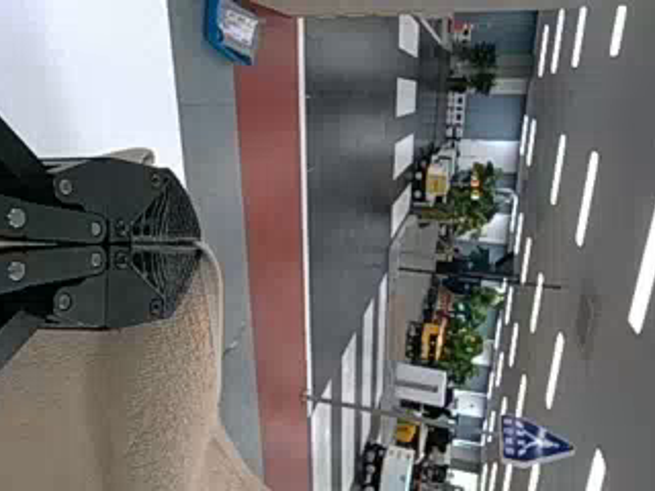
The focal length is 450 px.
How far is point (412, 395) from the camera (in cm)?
750.3
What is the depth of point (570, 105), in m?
7.543
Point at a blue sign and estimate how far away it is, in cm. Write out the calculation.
Location: (531, 444)
Edge pixels: (500, 441), (568, 441)
Apparent size = 568 - 500 = 68 px
Physical size ≈ 47.7 cm
Distance from the camera = focal length * physical size / apparent size = 450 * 47.7 / 68 = 315.7 cm
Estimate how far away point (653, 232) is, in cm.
364.7
